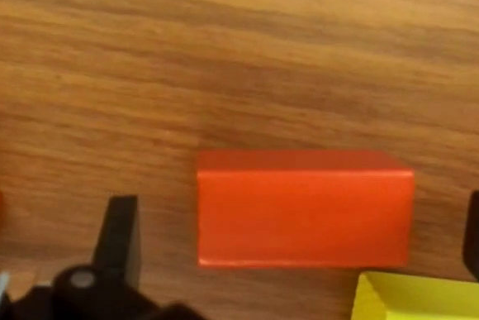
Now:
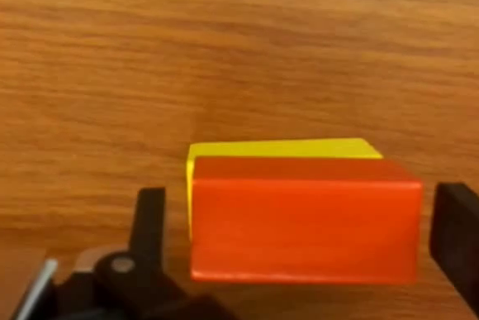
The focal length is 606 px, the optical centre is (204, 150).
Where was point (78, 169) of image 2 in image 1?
[234, 294]
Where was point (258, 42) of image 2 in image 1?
[442, 178]
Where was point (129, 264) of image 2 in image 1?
on the gripper
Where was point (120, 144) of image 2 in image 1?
[283, 271]
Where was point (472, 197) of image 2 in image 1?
on the gripper
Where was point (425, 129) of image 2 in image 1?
out of view
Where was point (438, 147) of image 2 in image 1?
out of view
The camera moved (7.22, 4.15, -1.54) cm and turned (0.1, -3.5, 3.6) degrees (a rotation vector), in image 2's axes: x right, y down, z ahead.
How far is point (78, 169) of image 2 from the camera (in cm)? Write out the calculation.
Match in image 1: (234, 294)
Lens distortion: small
Corrected for the turn = (234, 294) rotated by (-0.1, 3.5, -3.6) degrees = (280, 293)
Shift in x = 280 - 78 = 202 px
Pixels from centre = 280 - 204 = 76 px
Depth = (focal length × move right - pixels from centre × move ahead) / shift = (606 × 7.22 - 76 × (-1.54)) / 202 = (4375.32 - (-117.04)) / 202 = 4492.36 / 202 = 22.2 cm
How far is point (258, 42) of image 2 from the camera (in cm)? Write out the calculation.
Match in image 1: (442, 178)
Lens distortion: small
Corrected for the turn = (442, 178) rotated by (-0.1, 3.5, -3.6) degrees = (487, 163)
Shift in x = 487 - 258 = 229 px
Pixels from centre = 487 - 204 = 283 px
Depth = (focal length × move right - pixels from centre × move ahead) / shift = (606 × 7.22 - 283 × (-1.54)) / 229 = (4375.32 - (-435.82)) / 229 = 4811.14 / 229 = 21.0 cm
